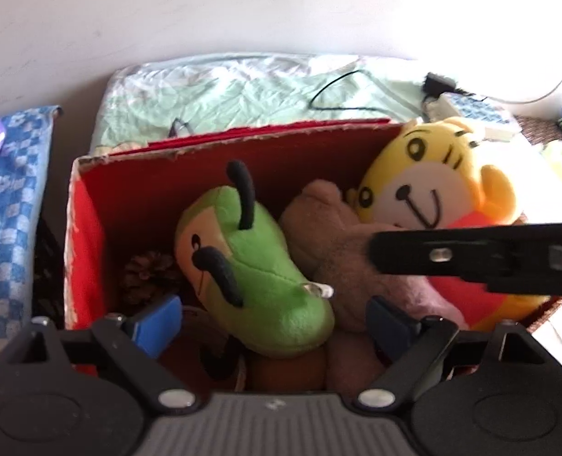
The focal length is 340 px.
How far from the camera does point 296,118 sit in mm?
469

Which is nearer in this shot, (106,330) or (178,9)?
(106,330)

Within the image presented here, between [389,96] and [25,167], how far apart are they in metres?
0.589

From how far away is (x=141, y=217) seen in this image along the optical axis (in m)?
0.241

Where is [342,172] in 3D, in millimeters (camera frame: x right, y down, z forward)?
(50, -45, 271)

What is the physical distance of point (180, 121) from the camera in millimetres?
415

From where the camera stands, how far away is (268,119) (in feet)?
1.491

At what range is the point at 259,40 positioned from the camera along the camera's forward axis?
22.13 inches

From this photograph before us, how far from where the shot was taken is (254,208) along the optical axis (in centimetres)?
21.8

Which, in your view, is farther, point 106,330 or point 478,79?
point 478,79

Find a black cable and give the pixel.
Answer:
(324, 88)

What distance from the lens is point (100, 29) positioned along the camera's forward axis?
44.8 cm

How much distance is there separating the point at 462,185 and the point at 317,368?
0.499 ft

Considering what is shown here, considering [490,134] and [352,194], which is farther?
[490,134]

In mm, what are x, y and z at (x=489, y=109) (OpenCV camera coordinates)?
(403, -224, 537)

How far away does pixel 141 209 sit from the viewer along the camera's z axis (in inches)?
9.26

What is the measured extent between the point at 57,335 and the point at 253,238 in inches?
5.12
